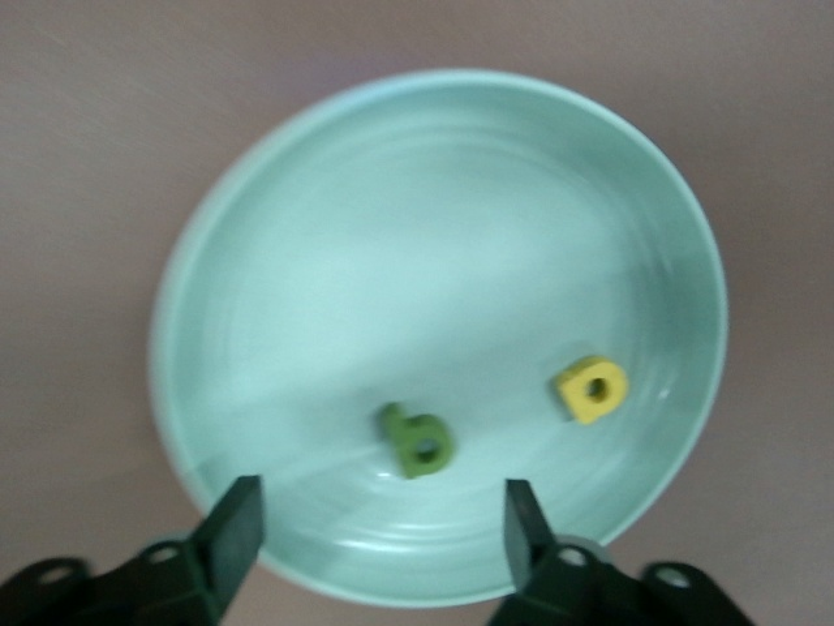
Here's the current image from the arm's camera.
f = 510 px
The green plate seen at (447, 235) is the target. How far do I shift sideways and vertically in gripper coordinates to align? Shift 2.1 cm right and 8.6 cm up.
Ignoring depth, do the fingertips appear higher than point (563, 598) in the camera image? Yes.
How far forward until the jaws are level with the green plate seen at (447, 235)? 2.5 cm ahead.
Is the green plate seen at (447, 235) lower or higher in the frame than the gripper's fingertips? The green plate seen at (447, 235) is higher in the frame.
